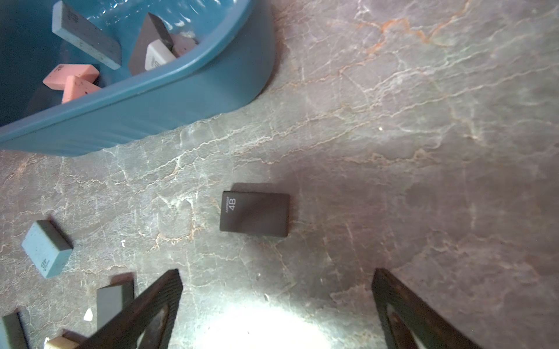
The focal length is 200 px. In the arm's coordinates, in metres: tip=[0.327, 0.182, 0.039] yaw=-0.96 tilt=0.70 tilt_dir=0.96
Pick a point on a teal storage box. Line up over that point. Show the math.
Teal storage box: at (208, 83)
Going straight down, the gripper lands at: (290, 266)
Error right in the image: about -0.031 m
Error up in the image: about 0.091 m
Image right, in the arm's axes = (cos(yaw), sin(yaw)) = (cos(-0.96), sin(-0.96)) = (0.574, -0.819)
Image up, in the arm's axes = (-sin(yaw), cos(yaw)) = (0.819, 0.574)
Move = error right * image right + error up * image up = -0.031 * (0.574, -0.819) + 0.091 * (0.819, 0.574) = (0.057, 0.078) m
Goal = tip + move = (0.327, 0.182) + (0.057, 0.078) = (0.384, 0.260) m
Length of the move = sqrt(0.057^2 + 0.078^2) = 0.097 m
Lined up before moving (within 0.02 m)? 0.097 >= 0.02, so no
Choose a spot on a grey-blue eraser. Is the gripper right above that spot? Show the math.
Grey-blue eraser: at (72, 27)
Going straight down, the gripper lands at: (290, 266)
Error right in the image: about -0.162 m
Error up in the image: about 0.162 m
Image right, in the arm's axes = (cos(yaw), sin(yaw)) = (cos(-0.96), sin(-0.96)) = (0.574, -0.819)
Image up, in the arm's axes = (-sin(yaw), cos(yaw)) = (0.819, 0.574)
Move = error right * image right + error up * image up = -0.162 * (0.574, -0.819) + 0.162 * (0.819, 0.574) = (0.040, 0.226) m
Goal = tip + move = (0.327, 0.182) + (0.040, 0.226) = (0.367, 0.408) m
Length of the move = sqrt(0.040^2 + 0.226^2) = 0.230 m
Lined up (within 0.02 m)? 0.230 >= 0.02, so no
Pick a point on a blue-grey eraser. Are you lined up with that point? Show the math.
Blue-grey eraser: at (47, 249)
Going straight down, the gripper lands at: (290, 266)
Error right in the image: about -0.205 m
Error up in the image: about 0.001 m
Image right, in the arm's axes = (cos(yaw), sin(yaw)) = (cos(-0.96), sin(-0.96)) = (0.574, -0.819)
Image up, in the arm's axes = (-sin(yaw), cos(yaw)) = (0.819, 0.574)
Move = error right * image right + error up * image up = -0.205 * (0.574, -0.819) + 0.001 * (0.819, 0.574) = (-0.117, 0.168) m
Goal = tip + move = (0.327, 0.182) + (-0.117, 0.168) = (0.210, 0.350) m
Length of the move = sqrt((-0.117)^2 + 0.168^2) = 0.205 m
Lined up (within 0.02 m)? 0.205 >= 0.02, so no
